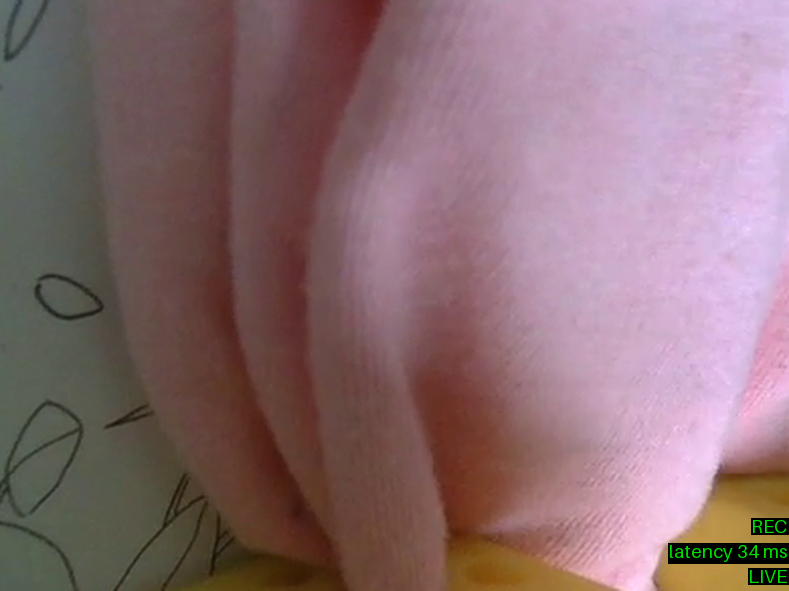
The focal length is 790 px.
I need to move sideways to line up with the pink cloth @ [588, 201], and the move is 0.020 metres right.
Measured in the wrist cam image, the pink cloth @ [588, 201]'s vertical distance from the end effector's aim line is 0.044 metres up.
